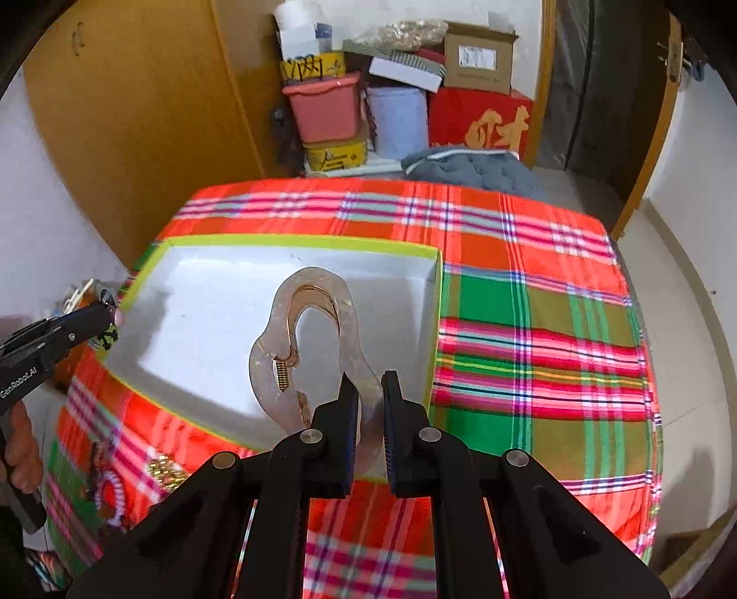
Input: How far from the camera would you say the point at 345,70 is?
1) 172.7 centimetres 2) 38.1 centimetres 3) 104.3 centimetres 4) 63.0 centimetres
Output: 4) 63.0 centimetres
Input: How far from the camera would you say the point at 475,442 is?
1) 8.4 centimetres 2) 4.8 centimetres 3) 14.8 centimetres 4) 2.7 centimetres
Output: 3) 14.8 centimetres
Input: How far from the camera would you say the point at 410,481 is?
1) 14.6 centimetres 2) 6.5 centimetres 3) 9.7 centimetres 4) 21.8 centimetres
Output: 2) 6.5 centimetres
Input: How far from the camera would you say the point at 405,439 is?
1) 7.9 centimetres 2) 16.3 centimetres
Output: 1) 7.9 centimetres
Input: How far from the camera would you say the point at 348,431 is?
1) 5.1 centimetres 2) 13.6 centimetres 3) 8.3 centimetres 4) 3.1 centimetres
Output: 3) 8.3 centimetres
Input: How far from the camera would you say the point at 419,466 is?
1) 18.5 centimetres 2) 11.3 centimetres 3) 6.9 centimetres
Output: 3) 6.9 centimetres
